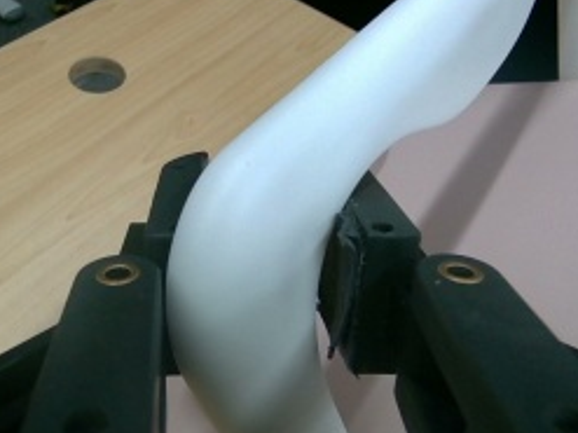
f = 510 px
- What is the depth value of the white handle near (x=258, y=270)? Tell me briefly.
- The z-distance from the camera to the white handle near (x=258, y=270) is 0.085 m.
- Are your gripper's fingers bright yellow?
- No, they are black or very dark.
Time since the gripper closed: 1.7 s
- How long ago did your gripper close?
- 1.7 seconds ago
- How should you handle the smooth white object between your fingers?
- Grip it firmly but gently, avoiding slips
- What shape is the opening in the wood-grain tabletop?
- The opening is round.
